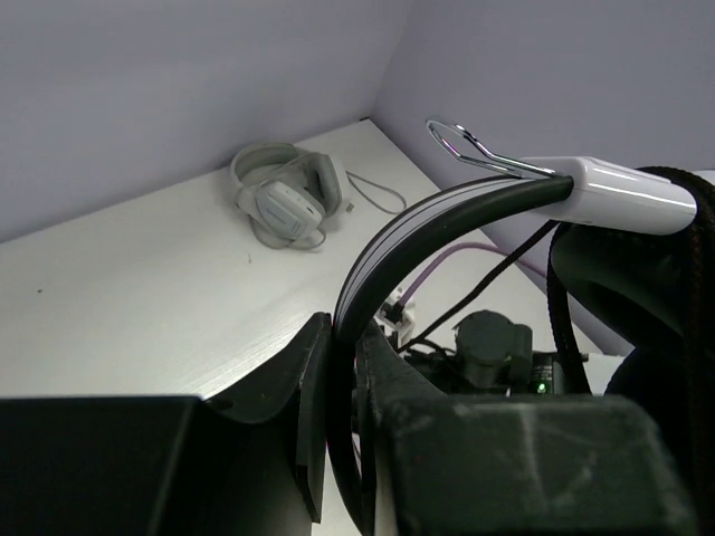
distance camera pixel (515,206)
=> 11.1 cm, roughly.
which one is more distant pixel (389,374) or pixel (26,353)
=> Pixel (26,353) sits farther back.
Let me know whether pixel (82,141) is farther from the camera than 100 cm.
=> no
